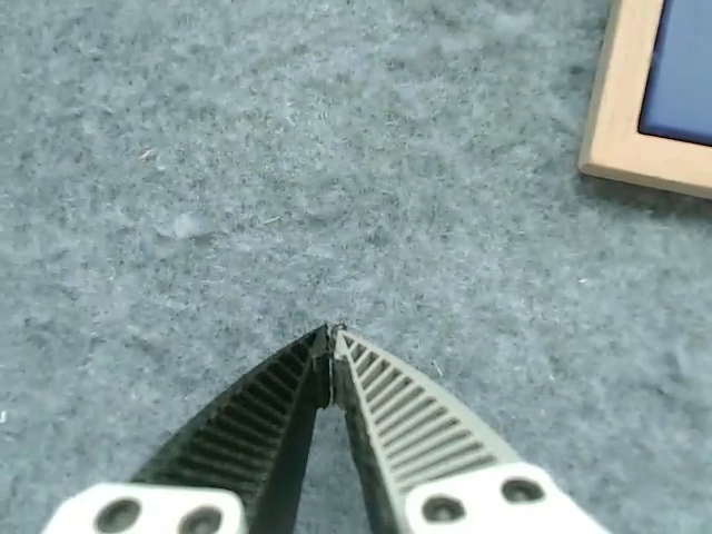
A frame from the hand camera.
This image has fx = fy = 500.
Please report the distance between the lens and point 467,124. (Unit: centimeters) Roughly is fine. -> 13
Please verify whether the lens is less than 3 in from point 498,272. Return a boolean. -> False
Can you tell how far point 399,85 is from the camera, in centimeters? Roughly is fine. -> 14
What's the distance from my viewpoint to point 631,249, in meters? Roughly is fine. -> 0.13
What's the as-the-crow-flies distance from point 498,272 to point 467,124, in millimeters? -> 40
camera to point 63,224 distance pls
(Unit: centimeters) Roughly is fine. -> 14
